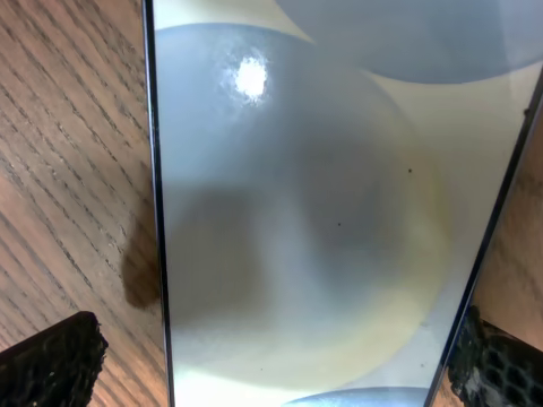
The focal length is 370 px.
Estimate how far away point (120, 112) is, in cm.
8.6
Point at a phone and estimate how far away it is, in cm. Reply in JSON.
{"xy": [344, 109], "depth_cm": 8.1}
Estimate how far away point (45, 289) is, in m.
0.108
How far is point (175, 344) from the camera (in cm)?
11.0
